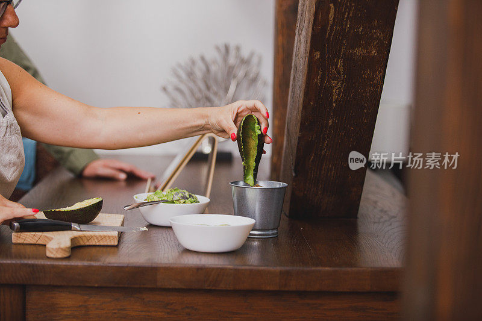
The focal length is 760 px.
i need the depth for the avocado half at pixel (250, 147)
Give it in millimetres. 1355 mm
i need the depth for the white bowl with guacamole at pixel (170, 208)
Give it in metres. 1.36 m
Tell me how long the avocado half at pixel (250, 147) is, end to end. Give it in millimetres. 127 mm
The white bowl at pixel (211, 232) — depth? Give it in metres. 1.20 m
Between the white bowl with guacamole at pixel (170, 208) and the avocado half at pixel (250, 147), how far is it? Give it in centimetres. 18 cm
